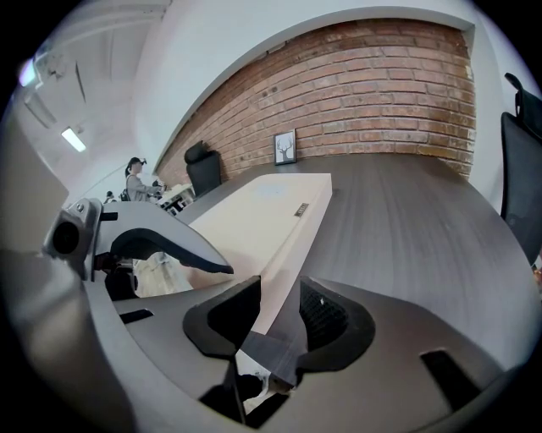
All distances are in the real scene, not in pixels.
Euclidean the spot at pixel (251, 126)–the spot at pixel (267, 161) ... 27 centimetres.
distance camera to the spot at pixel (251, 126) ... 76 centimetres.
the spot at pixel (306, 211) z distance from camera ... 18 centimetres.
